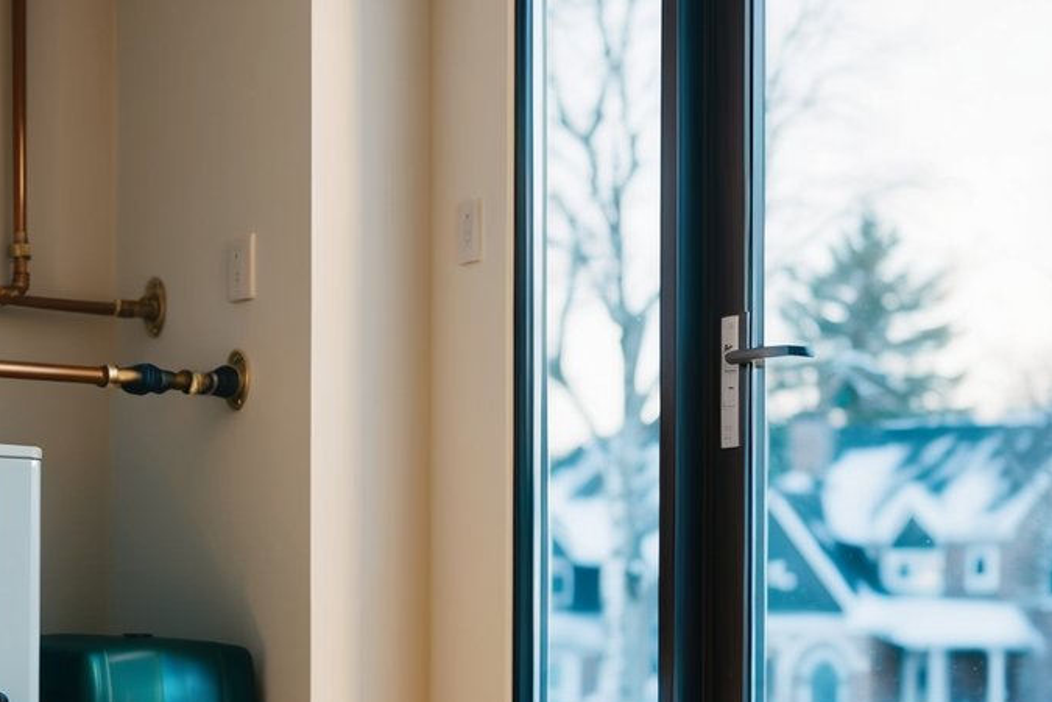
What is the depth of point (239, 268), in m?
3.721
